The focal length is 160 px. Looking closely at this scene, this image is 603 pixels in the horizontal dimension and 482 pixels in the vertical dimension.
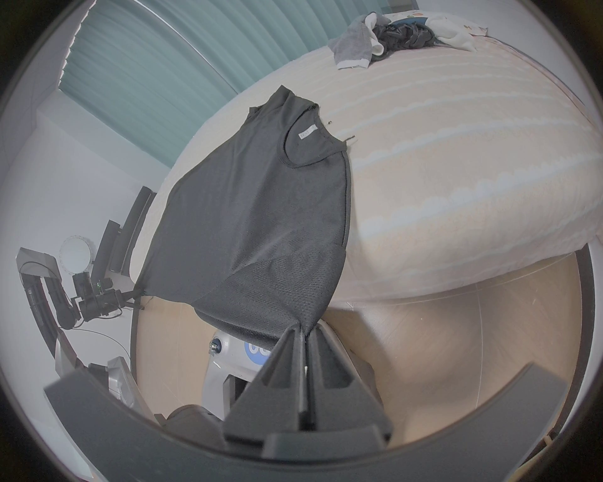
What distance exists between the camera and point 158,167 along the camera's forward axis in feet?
5.88

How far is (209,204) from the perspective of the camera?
30.8 centimetres

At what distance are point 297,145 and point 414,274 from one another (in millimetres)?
234

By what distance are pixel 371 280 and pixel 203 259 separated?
257 mm

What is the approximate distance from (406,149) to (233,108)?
0.97 m

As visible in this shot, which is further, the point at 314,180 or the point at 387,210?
the point at 314,180

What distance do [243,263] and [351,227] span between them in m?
0.13

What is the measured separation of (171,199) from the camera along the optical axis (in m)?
0.48

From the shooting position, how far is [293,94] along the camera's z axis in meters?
0.33

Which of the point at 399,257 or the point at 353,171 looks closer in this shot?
the point at 399,257

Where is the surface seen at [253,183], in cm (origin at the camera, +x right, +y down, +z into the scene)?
(-7.6, -9.3, 24.8)

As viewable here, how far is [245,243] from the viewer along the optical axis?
0.20m

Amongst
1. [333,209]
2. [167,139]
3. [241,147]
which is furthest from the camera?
[167,139]

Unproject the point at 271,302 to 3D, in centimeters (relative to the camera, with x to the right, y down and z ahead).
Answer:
(-2.5, 5.2, 13.1)

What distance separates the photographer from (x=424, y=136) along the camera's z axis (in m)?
0.13

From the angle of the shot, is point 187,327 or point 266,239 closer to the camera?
point 266,239

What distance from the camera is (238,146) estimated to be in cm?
34.1

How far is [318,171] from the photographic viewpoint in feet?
0.60

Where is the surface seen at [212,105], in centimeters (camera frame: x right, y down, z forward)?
(-94.2, -143.7, 127.7)

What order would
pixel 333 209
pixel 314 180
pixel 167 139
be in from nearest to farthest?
pixel 333 209, pixel 314 180, pixel 167 139

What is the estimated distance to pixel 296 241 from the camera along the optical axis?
0.524 ft

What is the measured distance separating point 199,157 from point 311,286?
2.267 feet

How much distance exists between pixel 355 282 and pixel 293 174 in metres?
0.16
